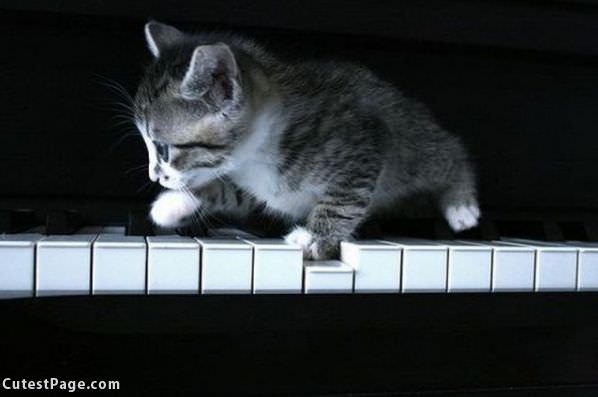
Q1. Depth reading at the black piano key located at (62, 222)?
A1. Roughly 16.4 inches.

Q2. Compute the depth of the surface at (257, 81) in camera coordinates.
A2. Roughly 18.4 inches.

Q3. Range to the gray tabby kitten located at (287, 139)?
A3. Roughly 18.4 inches.

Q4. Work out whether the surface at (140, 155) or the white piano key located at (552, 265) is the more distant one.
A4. The surface at (140, 155).

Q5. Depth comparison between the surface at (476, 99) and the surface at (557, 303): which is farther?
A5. The surface at (476, 99).

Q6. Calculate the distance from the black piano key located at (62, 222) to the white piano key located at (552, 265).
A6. Roughly 9.0 inches.

